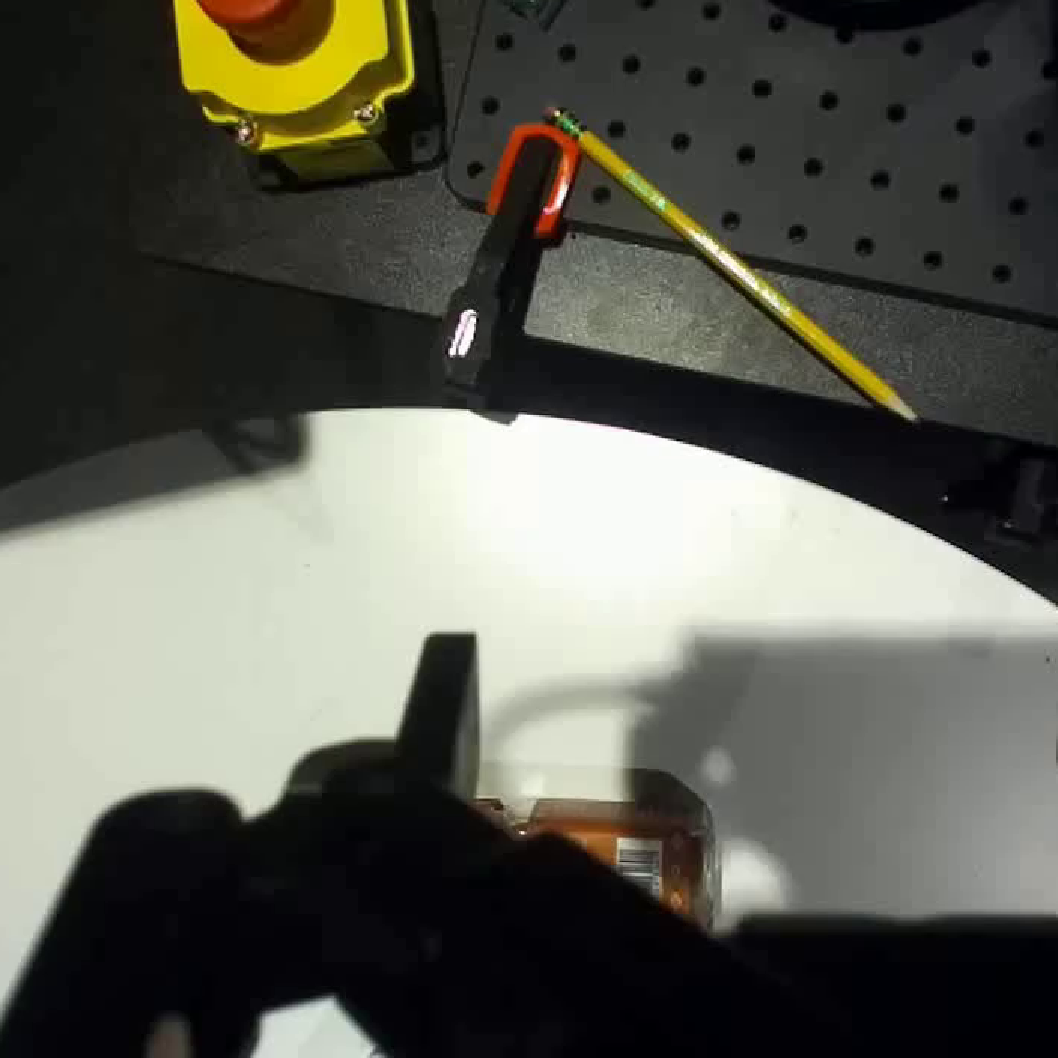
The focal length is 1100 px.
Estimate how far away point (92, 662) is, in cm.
50.2
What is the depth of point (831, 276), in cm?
40.3
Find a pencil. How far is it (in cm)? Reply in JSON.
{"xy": [735, 265], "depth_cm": 40.4}
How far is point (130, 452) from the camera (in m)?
0.49
